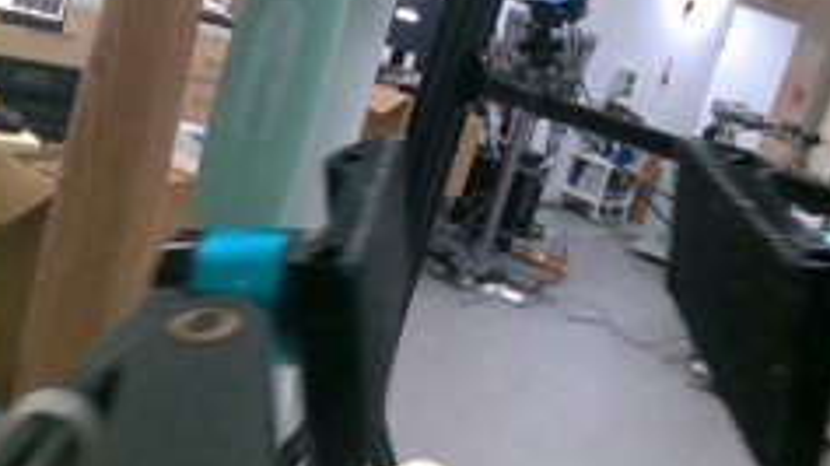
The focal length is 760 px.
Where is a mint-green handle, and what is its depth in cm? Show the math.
Position in the image: (292, 19)
Edge pixels: (232, 38), (335, 59)
Apparent size = √((335 - 232)² + (59 - 38)²) = 105 px
Actual size ≈ 1.7 cm
Depth = focal length × actual size / apparent size = 760 × 1.7 / 105 = 12.3 cm
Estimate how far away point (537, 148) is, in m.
4.01
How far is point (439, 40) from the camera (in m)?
1.37
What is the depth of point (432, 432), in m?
2.02
